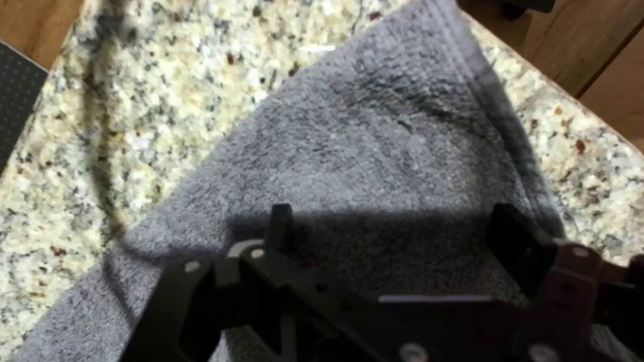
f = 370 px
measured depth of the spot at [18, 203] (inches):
7.1
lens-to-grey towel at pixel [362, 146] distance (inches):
6.2
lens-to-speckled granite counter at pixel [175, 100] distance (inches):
6.5
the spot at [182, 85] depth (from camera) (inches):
6.4
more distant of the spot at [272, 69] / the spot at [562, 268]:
spot at [272, 69]
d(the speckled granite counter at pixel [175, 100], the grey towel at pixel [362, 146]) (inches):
3.4
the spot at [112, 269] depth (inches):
7.1
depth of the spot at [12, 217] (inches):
7.2
